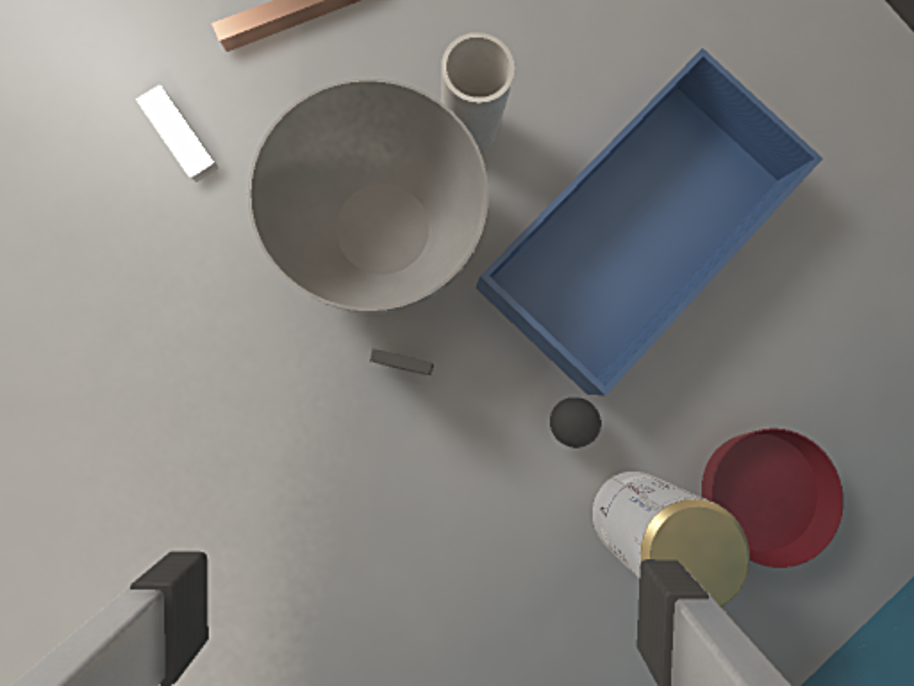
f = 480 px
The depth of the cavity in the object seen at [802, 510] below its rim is 2.0 centimeters.
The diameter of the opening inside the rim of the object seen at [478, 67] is 4.8 centimeters.
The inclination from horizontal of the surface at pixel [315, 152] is 61 degrees.
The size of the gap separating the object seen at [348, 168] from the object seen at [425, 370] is 2.6 centimeters.
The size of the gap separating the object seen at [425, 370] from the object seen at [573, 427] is 10.7 centimeters.
